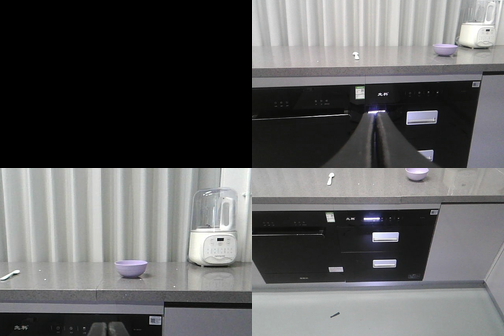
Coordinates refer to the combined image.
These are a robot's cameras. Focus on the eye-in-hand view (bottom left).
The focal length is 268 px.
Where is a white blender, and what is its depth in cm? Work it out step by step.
Position in the image: (212, 227)
Edges: (212, 266), (215, 188)
Apparent size = √((215 - 212)² + (266 - 188)²) = 78 px
Actual size ≈ 35.8 cm
Depth = focal length × actual size / apparent size = 268 × 35.8 / 78 = 123.0 cm
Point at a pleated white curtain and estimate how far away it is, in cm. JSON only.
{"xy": [71, 207], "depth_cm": 148.9}
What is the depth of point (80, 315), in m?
0.926
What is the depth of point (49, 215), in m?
1.528
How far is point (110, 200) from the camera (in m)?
1.479
